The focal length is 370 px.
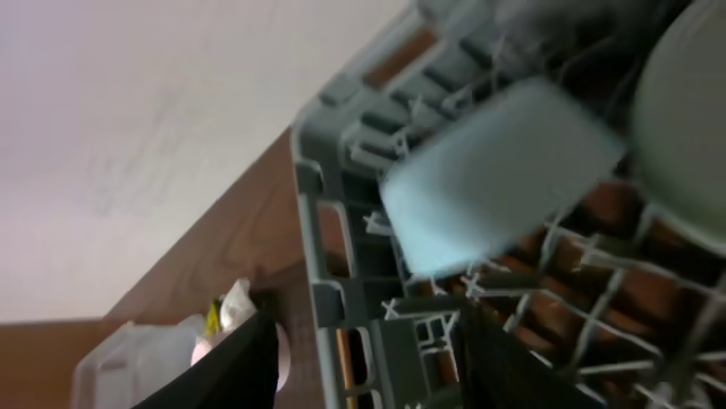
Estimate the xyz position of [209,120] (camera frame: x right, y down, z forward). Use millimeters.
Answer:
(-181, -98, 441)

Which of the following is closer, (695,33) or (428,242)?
(695,33)

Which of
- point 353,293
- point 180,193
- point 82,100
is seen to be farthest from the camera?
point 180,193

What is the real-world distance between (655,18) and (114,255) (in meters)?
0.834

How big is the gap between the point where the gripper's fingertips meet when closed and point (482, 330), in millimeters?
32

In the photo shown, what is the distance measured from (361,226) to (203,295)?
1.356 feet

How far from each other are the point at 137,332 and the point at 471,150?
1.747ft

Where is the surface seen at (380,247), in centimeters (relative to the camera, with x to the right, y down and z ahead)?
(1.7, 3.6, 30.1)

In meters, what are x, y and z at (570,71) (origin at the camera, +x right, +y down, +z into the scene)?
(0.134, -0.084, 0.233)

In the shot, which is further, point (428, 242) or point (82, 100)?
point (82, 100)

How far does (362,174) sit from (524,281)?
0.507ft

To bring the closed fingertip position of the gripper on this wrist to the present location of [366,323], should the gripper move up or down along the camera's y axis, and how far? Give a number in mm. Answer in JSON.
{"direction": "down", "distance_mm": 49}

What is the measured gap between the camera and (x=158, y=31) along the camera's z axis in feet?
1.072

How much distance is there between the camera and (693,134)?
0.404 feet

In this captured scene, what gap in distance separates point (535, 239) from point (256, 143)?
382mm

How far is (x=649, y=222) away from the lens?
0.193 m

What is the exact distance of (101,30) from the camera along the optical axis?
315 mm

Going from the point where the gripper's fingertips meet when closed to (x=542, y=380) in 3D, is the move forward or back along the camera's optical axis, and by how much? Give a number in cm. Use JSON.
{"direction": "back", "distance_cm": 3.6}

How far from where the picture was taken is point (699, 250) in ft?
0.579

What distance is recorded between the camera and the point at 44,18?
298 mm

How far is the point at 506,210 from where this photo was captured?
157 mm

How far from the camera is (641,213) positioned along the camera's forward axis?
0.642ft

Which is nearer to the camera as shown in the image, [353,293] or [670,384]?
[670,384]

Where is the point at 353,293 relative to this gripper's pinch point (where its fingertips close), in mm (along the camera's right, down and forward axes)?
(-4, 29, 166)

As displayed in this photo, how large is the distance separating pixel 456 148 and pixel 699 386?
0.513 feet

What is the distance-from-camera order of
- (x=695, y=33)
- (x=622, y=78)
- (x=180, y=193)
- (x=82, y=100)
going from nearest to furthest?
(x=695, y=33) → (x=622, y=78) → (x=82, y=100) → (x=180, y=193)

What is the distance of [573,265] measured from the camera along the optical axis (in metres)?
0.217
